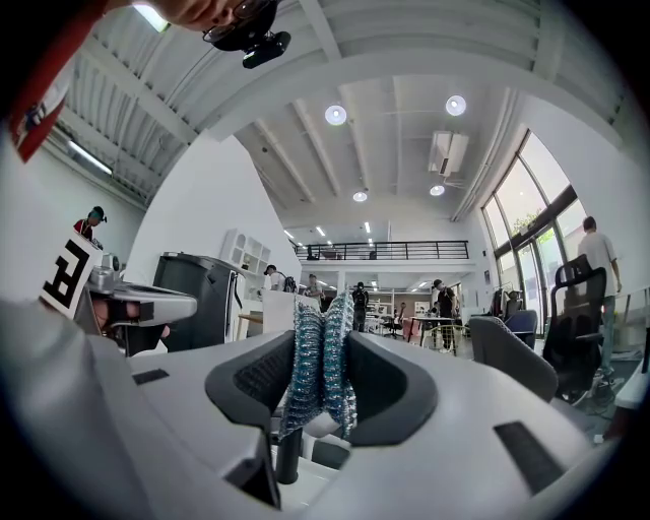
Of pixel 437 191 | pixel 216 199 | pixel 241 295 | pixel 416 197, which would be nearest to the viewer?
pixel 241 295

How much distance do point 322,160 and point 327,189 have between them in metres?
1.60

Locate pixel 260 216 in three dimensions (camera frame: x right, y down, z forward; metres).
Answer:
(-1.436, -0.933, 3.195)

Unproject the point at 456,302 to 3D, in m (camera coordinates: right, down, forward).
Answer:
(2.689, 0.887, 2.552)

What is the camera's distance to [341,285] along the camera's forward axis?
5.88m

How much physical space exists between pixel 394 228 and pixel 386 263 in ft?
5.36

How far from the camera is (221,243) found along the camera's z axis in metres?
2.29

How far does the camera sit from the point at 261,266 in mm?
2951

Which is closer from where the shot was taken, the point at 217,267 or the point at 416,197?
the point at 217,267

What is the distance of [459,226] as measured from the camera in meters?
4.98

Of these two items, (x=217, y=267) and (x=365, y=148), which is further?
(x=365, y=148)

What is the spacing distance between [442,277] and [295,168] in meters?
7.50

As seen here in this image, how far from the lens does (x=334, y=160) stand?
5.47 metres

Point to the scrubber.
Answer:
(323, 366)

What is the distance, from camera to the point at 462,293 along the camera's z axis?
15.473 feet

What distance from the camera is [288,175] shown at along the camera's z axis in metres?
6.05

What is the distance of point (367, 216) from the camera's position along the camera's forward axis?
6.46 m

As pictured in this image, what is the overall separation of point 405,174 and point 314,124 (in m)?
3.77
